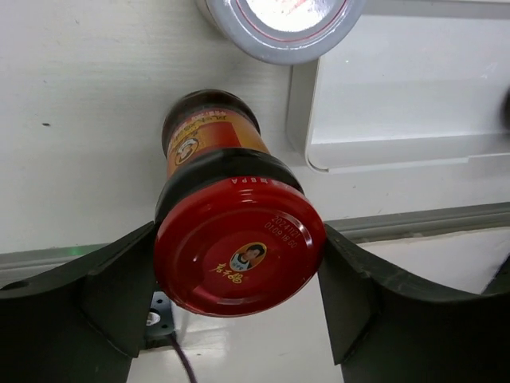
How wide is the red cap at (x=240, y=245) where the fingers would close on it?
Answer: 6.4 cm
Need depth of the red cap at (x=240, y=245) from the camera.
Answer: 11.5 cm
